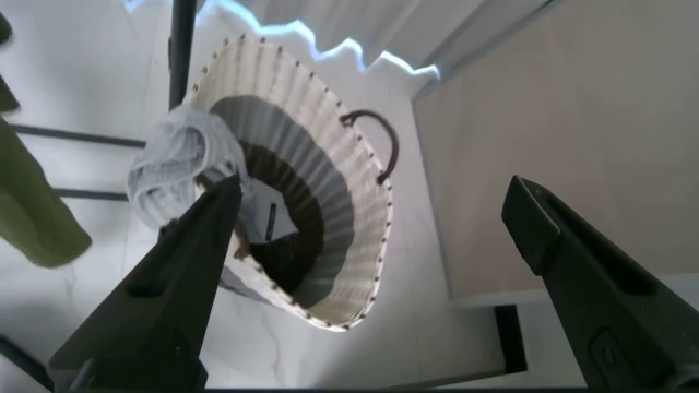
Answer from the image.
<question>Is the point at 679,264 nearer the camera than the point at 478,227, or is it the reverse?
1: the point at 478,227
2: the point at 679,264</question>
<answer>2</answer>
<question>The point at 391,54 — depth?
1: 54.7 in
2: 37.5 in</question>
<answer>1</answer>
<question>The point at 397,364 nearer to the lens than the point at 661,78?
1: No
2: Yes</question>
<answer>1</answer>
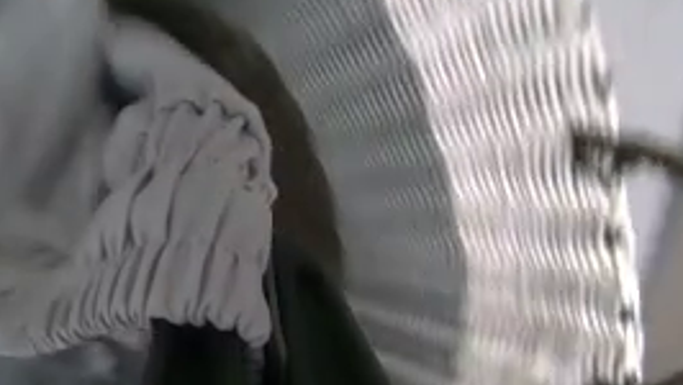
<question>The point at 355,62 — depth?
1: 64.3 in
2: 23.5 in
3: 38.9 in</question>
<answer>2</answer>
